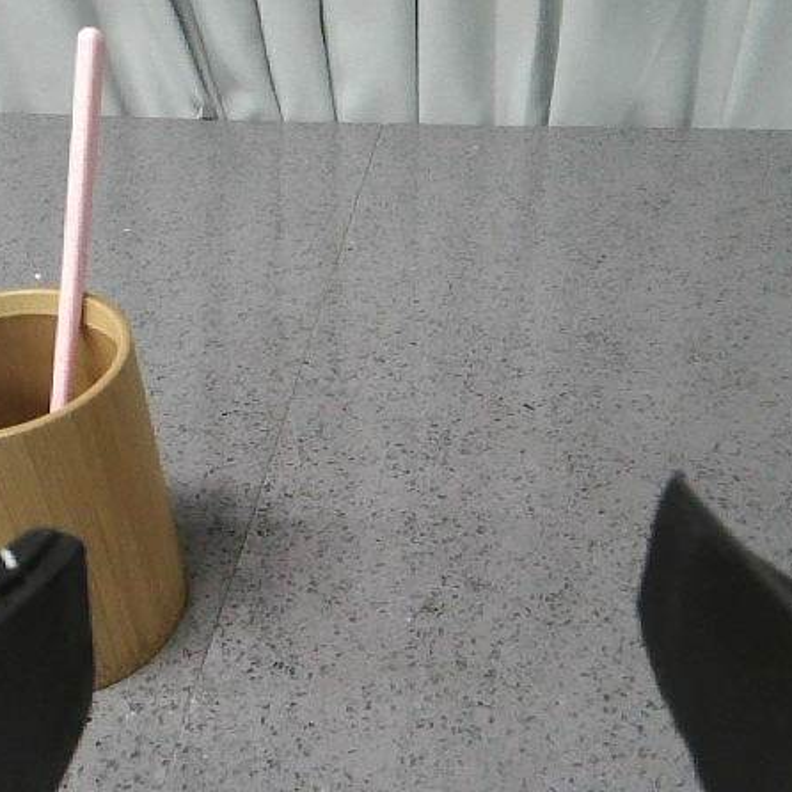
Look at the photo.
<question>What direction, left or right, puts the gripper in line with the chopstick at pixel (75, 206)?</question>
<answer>Left.</answer>
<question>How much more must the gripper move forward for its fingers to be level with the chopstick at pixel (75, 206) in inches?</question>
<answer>8 in.</answer>
